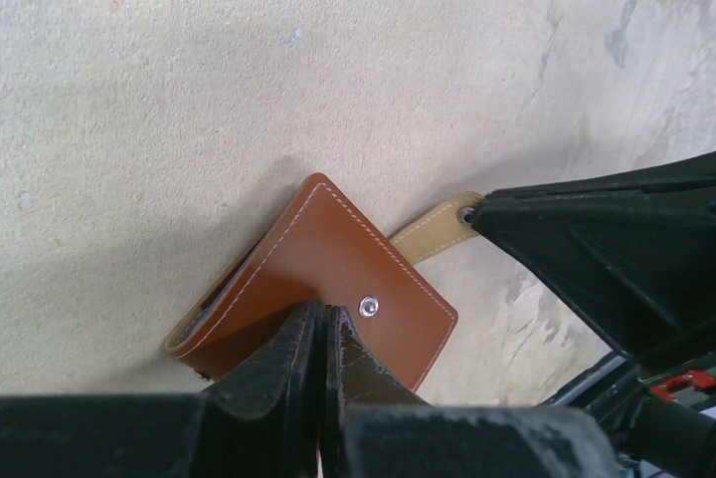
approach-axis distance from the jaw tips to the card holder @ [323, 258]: 1.5 centimetres
